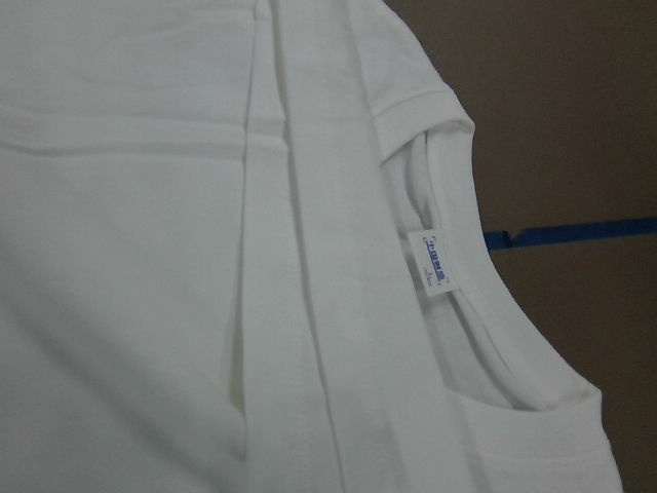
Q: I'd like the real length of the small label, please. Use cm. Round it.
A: I make the small label about 3 cm.
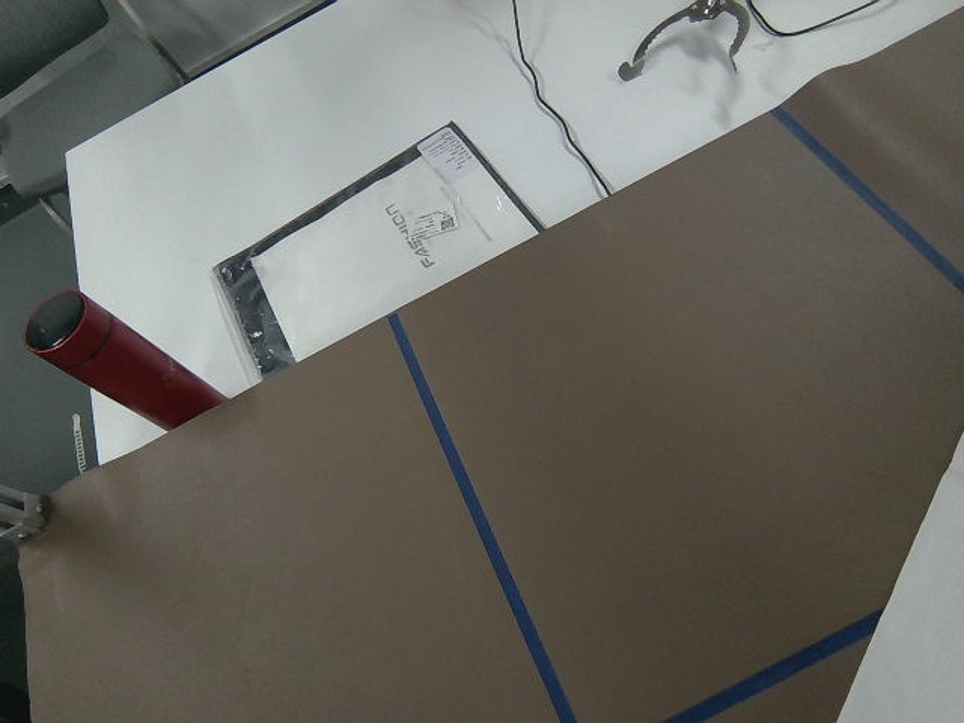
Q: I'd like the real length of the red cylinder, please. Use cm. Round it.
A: I make the red cylinder about 16 cm.
